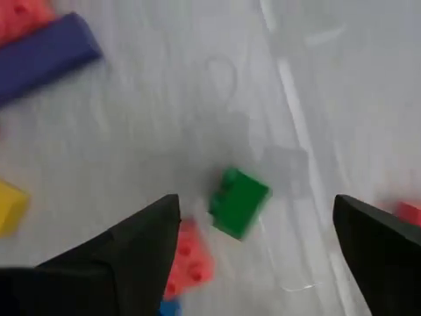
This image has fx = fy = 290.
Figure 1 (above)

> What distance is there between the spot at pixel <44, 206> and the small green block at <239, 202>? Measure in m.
0.125 metres
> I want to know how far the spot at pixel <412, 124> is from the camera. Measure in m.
0.170 metres
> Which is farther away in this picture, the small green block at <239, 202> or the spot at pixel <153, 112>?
The spot at pixel <153, 112>
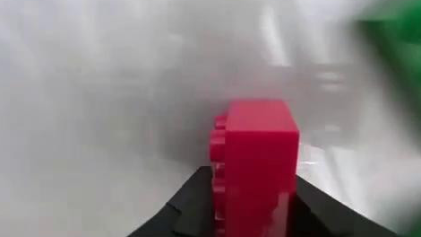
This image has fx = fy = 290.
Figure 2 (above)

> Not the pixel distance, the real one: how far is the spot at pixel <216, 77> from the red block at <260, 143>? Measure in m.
0.037 metres
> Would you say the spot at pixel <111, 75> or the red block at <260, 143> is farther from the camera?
The spot at pixel <111, 75>
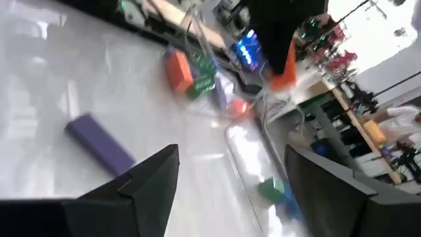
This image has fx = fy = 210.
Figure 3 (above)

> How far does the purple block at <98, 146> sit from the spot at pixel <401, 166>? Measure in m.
3.288 metres
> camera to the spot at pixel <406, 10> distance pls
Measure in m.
3.257 metres
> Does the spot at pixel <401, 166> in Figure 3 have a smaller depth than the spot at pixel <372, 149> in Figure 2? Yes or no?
No
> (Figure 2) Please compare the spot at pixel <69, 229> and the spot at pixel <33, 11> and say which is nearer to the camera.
The spot at pixel <33, 11>
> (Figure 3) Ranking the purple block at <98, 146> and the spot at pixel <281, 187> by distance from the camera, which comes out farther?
The spot at pixel <281, 187>
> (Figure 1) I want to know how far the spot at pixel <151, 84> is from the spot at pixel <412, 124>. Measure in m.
0.164 metres
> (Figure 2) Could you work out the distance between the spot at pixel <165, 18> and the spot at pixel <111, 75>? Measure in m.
0.027 metres
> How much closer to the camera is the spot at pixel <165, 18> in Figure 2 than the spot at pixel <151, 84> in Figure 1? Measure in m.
0.076 metres
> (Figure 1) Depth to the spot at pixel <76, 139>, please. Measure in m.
0.181 metres
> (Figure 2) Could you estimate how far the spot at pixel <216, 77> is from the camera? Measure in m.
0.104 metres
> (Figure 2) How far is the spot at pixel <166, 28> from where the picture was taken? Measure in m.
0.100 metres
